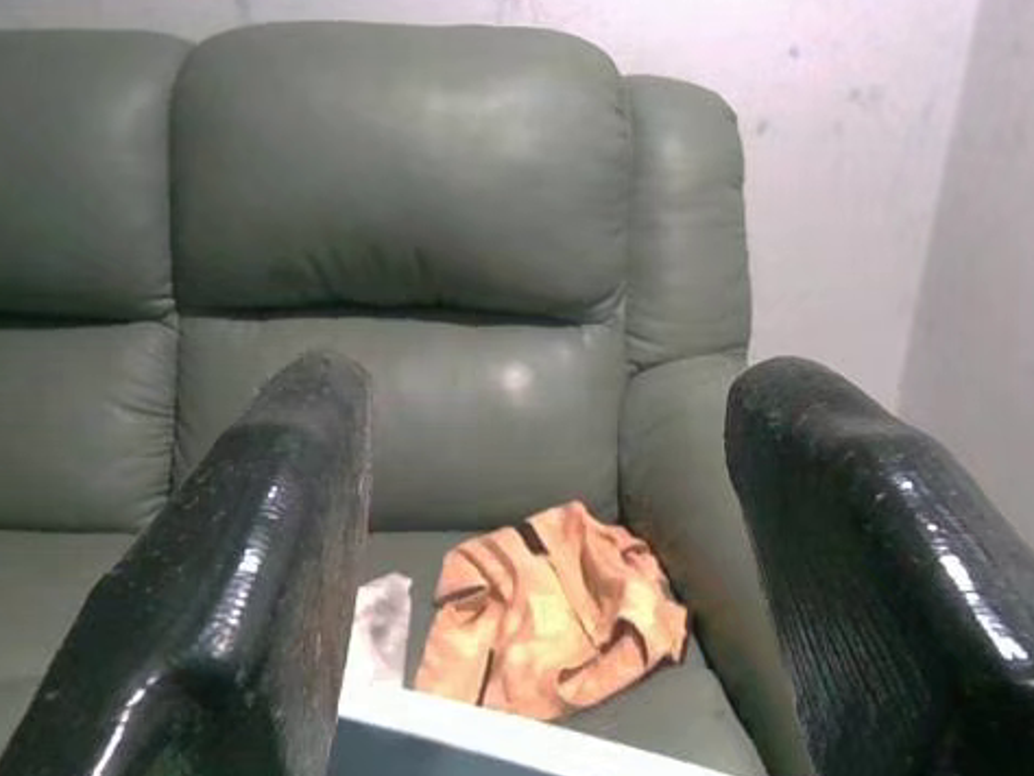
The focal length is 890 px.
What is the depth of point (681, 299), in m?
1.040
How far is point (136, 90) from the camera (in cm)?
100.9
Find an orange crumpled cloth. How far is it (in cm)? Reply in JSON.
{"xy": [555, 617], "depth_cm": 81.4}
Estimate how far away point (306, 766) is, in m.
0.070
